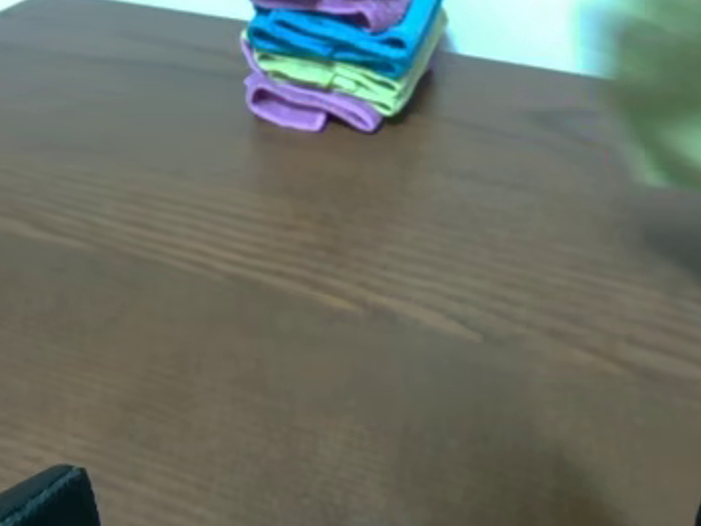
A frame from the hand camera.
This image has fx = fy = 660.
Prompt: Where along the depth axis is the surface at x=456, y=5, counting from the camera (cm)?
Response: I'd say 60.0 centimeters.

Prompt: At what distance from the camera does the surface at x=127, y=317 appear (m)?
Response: About 0.338 meters.

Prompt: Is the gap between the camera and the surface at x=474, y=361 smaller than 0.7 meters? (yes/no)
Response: yes

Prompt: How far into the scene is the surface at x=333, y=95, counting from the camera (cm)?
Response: Somewhere near 47.7 centimeters.

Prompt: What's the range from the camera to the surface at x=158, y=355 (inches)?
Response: Estimated at 12.6 inches.

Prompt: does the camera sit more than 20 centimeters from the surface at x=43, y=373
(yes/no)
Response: yes

